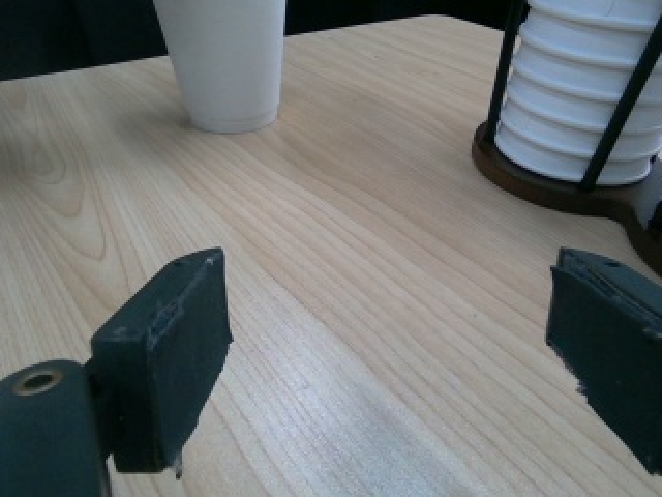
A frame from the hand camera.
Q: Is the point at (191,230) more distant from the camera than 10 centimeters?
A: yes
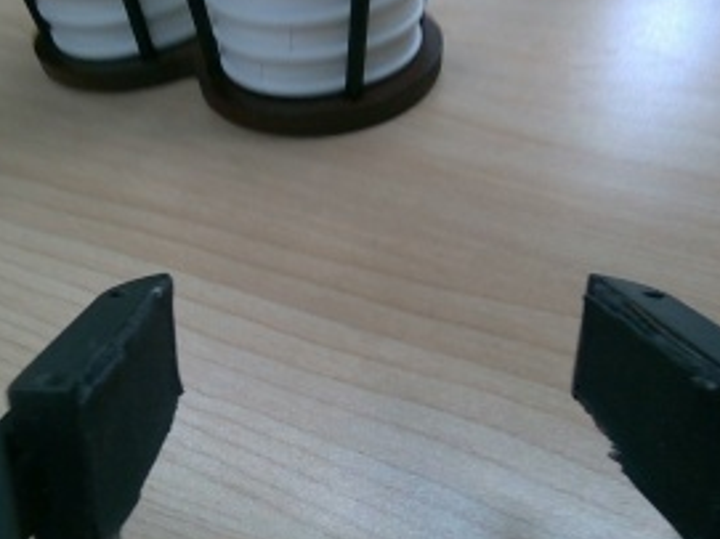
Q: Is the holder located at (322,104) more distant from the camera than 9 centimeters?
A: yes
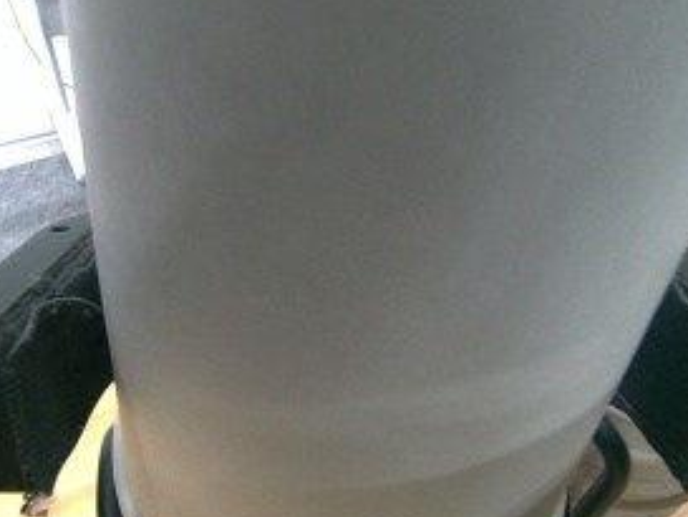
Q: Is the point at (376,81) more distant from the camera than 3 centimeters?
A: yes
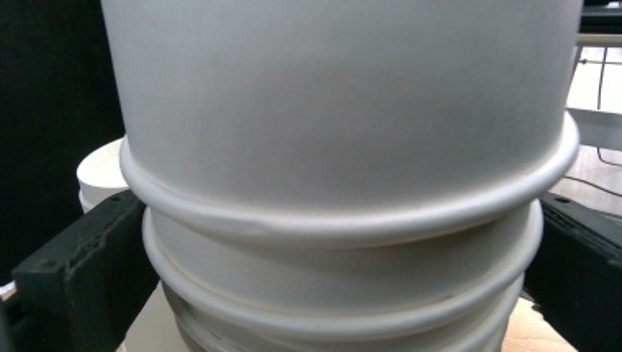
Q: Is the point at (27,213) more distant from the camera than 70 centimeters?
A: yes
